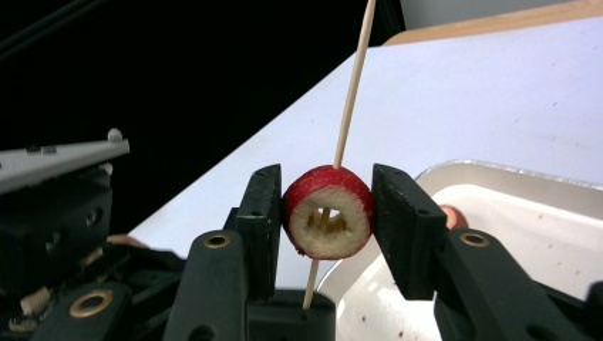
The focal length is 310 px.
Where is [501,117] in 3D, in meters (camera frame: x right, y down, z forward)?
(0.166, -0.044, 0.254)

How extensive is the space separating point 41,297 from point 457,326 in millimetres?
136

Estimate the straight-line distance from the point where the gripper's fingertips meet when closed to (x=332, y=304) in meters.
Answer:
0.045

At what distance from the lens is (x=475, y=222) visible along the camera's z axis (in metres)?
0.192

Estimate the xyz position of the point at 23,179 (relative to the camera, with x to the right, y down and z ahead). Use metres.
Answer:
(-0.093, 0.003, 0.103)

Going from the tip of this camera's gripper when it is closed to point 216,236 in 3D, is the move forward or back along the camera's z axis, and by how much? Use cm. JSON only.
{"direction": "back", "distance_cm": 4.2}

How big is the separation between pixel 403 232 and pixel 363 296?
133 millimetres

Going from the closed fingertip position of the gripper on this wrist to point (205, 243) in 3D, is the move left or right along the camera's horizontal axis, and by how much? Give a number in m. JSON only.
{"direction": "left", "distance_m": 0.030}

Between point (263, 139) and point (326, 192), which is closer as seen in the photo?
point (326, 192)

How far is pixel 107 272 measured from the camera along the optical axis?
0.131m

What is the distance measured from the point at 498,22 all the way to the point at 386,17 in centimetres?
108.2

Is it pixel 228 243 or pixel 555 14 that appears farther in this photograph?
pixel 555 14

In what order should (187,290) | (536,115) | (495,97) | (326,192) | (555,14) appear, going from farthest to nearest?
(555,14) → (495,97) → (536,115) → (326,192) → (187,290)

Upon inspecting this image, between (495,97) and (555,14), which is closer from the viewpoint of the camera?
(495,97)

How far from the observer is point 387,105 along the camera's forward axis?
1.193ft

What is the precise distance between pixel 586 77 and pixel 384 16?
131.4 centimetres

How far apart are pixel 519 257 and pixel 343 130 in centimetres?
13.7

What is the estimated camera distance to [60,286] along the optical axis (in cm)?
11.8

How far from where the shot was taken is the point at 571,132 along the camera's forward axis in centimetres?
20.9

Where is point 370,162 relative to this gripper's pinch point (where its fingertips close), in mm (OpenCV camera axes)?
(58, -14, 184)

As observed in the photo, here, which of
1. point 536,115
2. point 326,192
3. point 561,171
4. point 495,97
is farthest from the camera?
point 495,97

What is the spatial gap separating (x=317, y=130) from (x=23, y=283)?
0.338m

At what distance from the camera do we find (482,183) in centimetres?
20.7

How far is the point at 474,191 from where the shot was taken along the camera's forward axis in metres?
0.210

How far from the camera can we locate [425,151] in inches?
10.62

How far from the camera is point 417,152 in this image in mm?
274

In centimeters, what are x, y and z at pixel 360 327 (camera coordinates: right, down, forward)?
(3.4, 9.1, 17.8)
